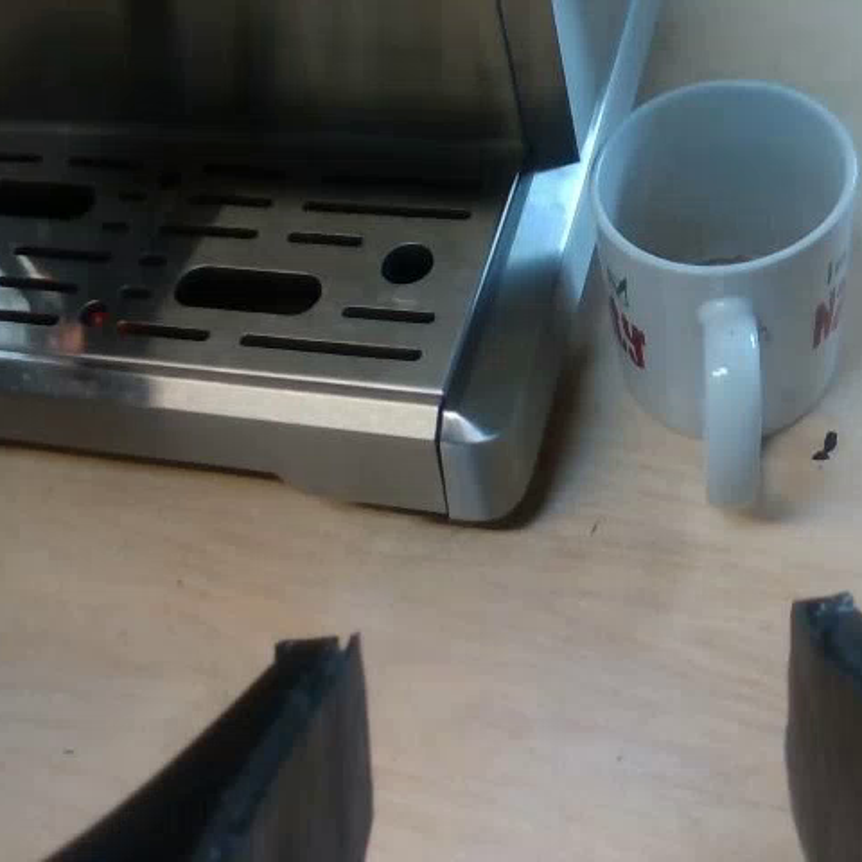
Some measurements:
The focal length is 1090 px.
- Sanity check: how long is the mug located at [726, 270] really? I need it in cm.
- ~13.9 centimetres.
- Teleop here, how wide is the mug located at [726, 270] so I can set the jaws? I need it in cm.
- ~7.5 centimetres.
